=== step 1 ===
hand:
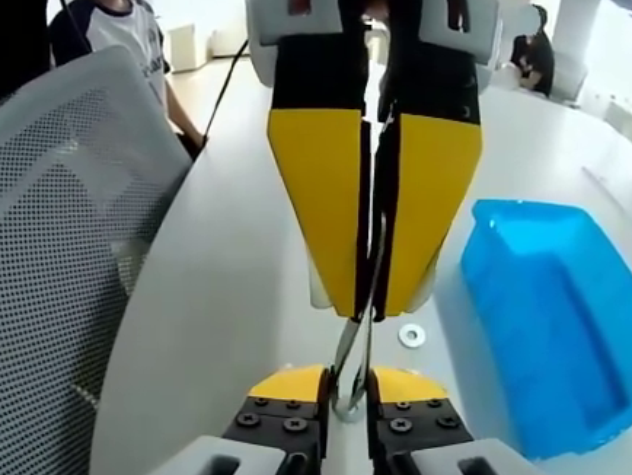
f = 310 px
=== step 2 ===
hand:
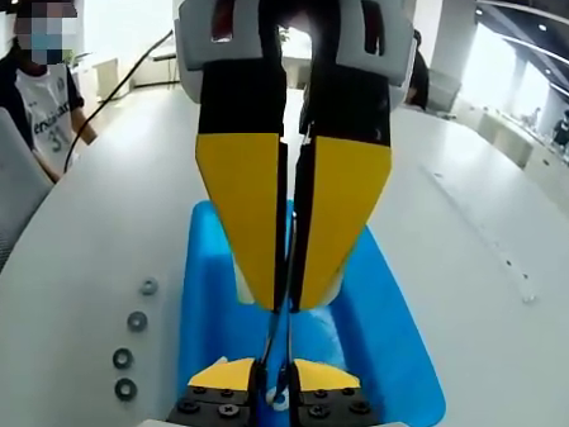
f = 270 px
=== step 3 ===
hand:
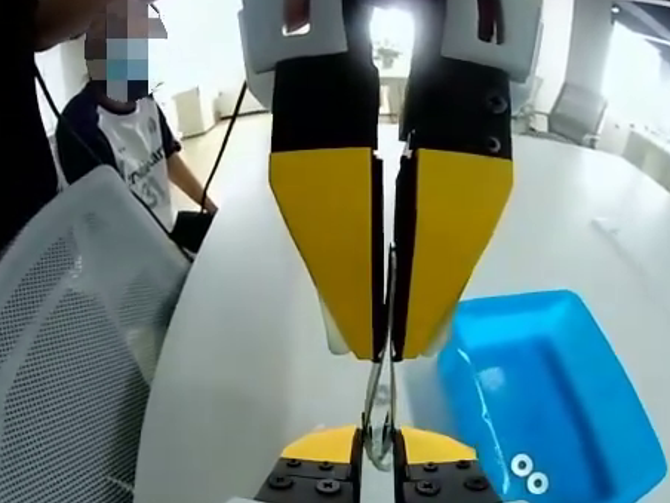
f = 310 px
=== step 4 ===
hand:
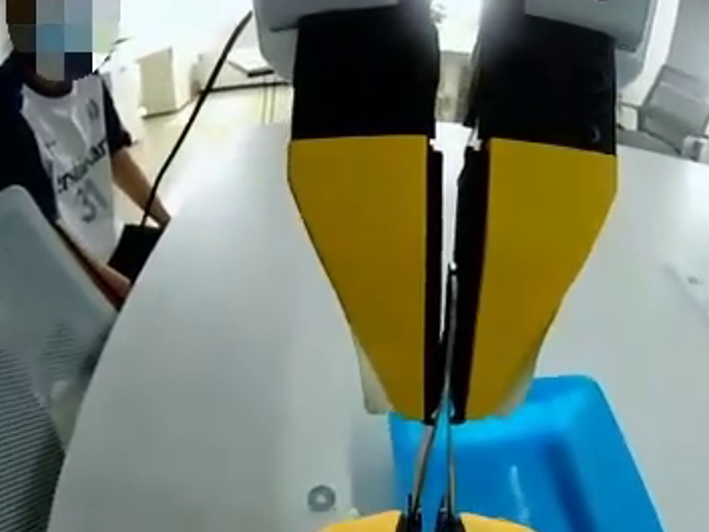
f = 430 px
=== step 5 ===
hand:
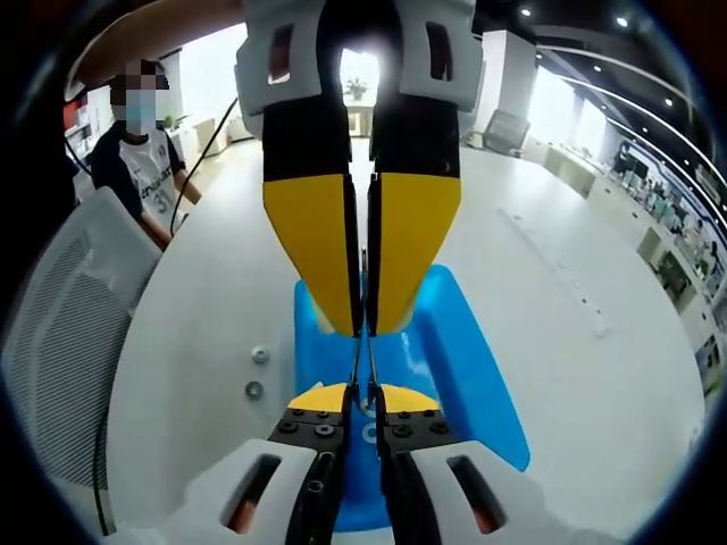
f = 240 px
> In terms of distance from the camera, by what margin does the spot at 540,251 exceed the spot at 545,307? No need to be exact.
8 cm
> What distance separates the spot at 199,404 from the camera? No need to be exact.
14 cm
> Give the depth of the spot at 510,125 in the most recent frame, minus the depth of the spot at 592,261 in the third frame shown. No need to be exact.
145 cm
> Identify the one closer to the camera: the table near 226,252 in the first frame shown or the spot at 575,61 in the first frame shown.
the table near 226,252 in the first frame shown
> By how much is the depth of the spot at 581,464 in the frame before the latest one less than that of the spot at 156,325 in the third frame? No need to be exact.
7 cm
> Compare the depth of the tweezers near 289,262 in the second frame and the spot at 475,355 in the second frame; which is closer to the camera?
the tweezers near 289,262 in the second frame
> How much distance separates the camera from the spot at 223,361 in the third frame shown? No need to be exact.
23 cm
